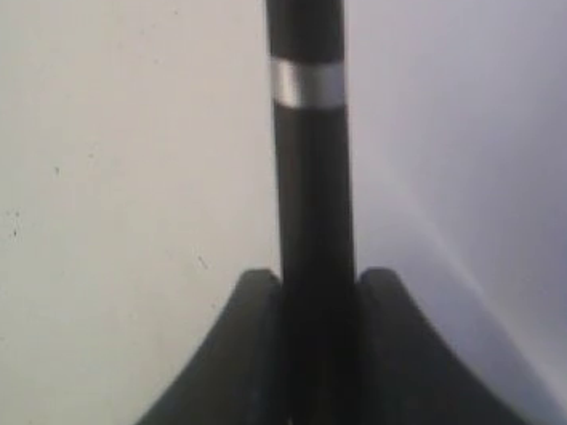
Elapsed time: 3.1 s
- Say the depth of the surface at (277, 331). A rough figure will do.
- 10 cm
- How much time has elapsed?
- 3.1 s
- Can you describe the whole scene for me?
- A dark, rod-like object with a shiny silver band runs down the middle of the view, with two dark gripper fingers on either side of it near the bottom. Behind it is a pale, plain surface with a few small dark specks on the left and a soft bluish-grey area on the right.
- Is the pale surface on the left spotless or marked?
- Marked with small dark specks
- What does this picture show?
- It shows a close-up of a dark rod-like object with a silver band between two dark gripper fingers, against a pale background.
- I'd like the distance from the camera to the point near (303, 12). A rough figure will do.
- 9 cm
